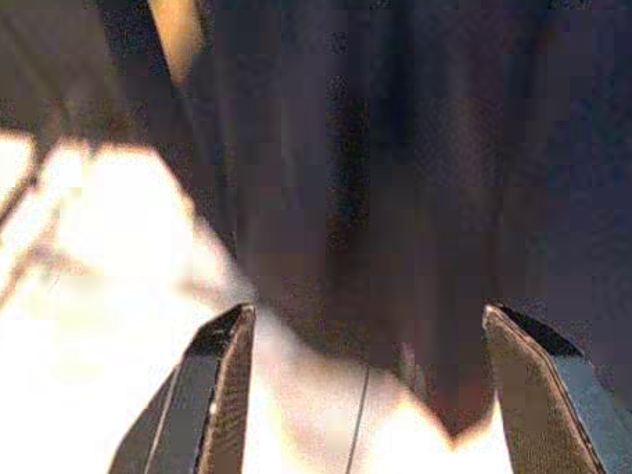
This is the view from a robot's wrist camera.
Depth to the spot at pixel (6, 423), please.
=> Depth: 0.865 m.
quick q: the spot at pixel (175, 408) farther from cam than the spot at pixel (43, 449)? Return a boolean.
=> false
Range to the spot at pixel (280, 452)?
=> Approximately 0.806 m.
